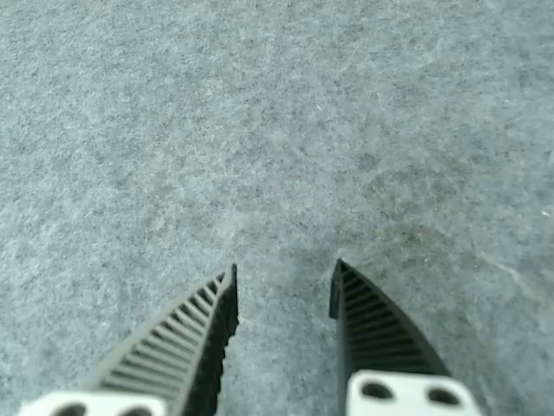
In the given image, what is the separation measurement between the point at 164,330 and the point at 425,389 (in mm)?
57

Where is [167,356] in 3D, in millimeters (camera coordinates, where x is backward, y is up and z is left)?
(-86, -33, 22)

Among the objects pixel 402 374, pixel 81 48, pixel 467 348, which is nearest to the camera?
pixel 402 374

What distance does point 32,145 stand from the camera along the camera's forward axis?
21.3 cm

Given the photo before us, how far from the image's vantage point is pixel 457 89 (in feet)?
0.581

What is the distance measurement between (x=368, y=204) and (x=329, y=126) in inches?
1.70

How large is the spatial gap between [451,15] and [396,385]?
186 mm

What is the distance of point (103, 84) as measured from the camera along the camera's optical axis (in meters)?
0.223

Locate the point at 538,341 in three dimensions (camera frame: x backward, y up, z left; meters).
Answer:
(-0.134, -0.047, -0.093)

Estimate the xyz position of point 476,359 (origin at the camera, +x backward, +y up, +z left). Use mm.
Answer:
(-135, -54, -72)

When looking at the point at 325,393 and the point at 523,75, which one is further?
the point at 523,75

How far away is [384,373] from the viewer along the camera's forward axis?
8.2 cm

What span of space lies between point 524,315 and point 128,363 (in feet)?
0.429

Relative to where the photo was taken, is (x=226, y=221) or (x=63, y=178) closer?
(x=226, y=221)

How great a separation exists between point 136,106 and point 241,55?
6.3 cm

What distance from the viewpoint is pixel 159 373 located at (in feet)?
0.268

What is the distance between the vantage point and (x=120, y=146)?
201 millimetres

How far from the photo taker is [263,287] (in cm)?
15.8

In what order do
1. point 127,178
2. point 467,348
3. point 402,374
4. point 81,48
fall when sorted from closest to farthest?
point 402,374 < point 467,348 < point 127,178 < point 81,48

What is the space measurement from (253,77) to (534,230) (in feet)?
0.469

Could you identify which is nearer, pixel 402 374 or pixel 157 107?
pixel 402 374

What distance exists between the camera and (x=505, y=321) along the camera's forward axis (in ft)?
0.453

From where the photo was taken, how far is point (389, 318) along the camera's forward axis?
10.0cm
